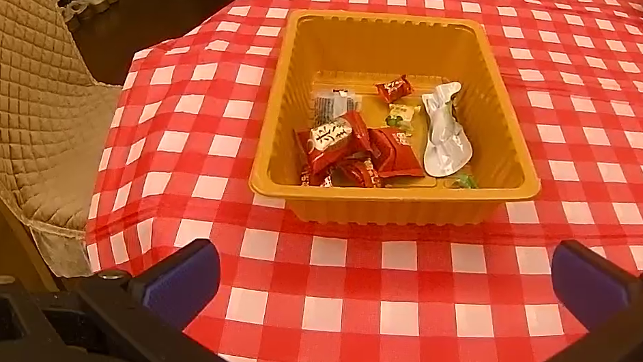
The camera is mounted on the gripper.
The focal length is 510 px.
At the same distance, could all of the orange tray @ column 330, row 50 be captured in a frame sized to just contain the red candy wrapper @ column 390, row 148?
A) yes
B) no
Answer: B
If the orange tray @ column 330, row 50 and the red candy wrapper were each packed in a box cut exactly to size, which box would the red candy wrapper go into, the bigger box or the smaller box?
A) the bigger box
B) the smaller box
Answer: B
